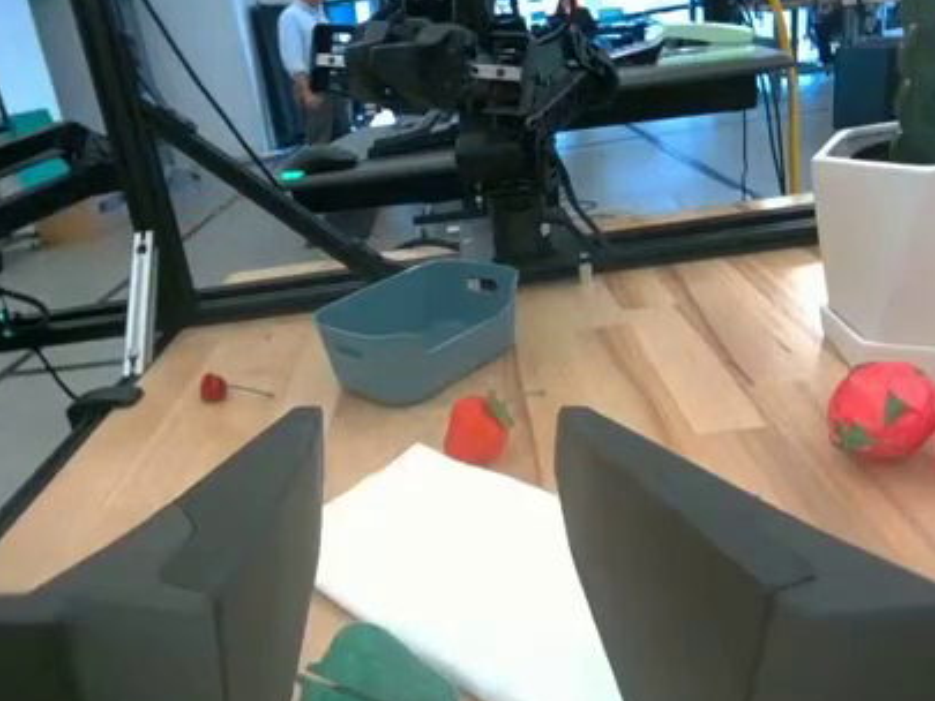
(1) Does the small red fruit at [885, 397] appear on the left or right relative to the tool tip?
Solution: Confirmed: right.
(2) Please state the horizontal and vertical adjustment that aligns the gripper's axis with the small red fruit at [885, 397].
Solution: You'd move 0.240 metres right and 0.119 metres down.
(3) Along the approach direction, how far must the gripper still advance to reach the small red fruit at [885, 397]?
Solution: Around 0.234 metres forward.
